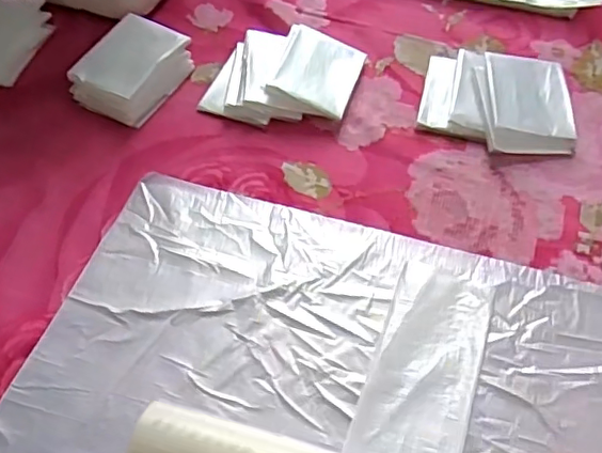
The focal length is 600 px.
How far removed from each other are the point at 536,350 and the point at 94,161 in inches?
13.41

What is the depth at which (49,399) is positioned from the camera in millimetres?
363

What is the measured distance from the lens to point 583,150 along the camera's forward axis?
0.45m

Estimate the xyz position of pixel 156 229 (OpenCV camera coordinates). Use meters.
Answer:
(-0.103, 0.002, 0.430)

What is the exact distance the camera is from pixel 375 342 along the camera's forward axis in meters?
0.37

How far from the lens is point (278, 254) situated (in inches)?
16.25

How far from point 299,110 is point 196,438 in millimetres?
268

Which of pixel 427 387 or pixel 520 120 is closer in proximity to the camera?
pixel 427 387

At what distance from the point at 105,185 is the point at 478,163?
0.915 ft

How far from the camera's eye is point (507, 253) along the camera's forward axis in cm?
40.6

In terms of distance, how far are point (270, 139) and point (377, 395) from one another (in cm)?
21.8

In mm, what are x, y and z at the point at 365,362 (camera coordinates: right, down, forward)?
(39, 83, 367)

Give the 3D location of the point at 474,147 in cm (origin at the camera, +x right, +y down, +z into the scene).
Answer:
(13.1, -5.9, 45.7)

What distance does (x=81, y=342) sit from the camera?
0.38 m

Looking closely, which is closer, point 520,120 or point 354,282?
point 354,282

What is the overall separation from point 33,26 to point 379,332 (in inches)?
16.23

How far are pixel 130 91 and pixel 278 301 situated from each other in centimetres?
21.0

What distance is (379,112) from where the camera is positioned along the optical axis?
48.4 cm

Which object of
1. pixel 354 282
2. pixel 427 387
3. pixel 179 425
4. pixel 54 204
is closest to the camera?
pixel 179 425

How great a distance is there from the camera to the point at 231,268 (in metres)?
0.41

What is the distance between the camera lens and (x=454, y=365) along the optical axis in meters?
0.36

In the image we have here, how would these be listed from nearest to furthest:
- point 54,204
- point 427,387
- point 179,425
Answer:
point 179,425 → point 427,387 → point 54,204
